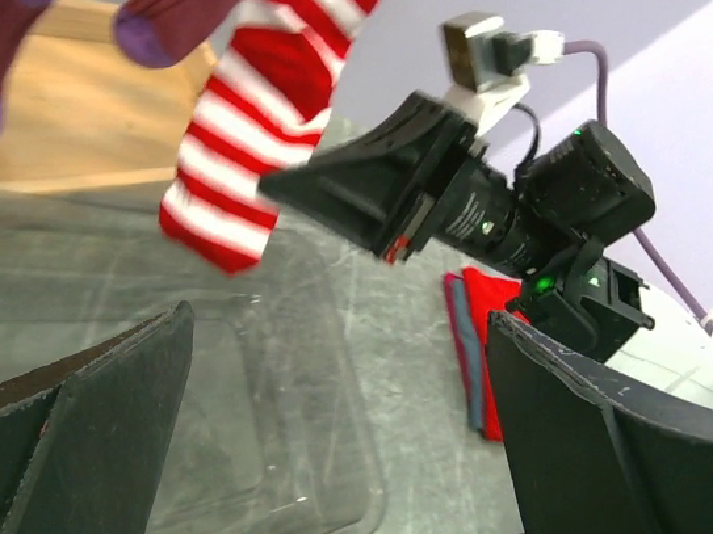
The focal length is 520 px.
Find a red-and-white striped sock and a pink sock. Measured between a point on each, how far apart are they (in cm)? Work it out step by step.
Red-and-white striped sock: at (260, 117), depth ≈ 30.5 cm
Pink sock: at (175, 12), depth ≈ 40.9 cm
Difference in the image plane ≈ 14.5 cm
Depth difference = 40.9 - 30.5 = 10.4 cm
Total distance = sqrt(difference in the image plane^2 + depth difference^2) = sqrt(14.5^2 + 10.4^2) = 17.8 cm
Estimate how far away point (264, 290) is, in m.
0.614
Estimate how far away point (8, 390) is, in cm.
8.6
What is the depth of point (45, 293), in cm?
44.4
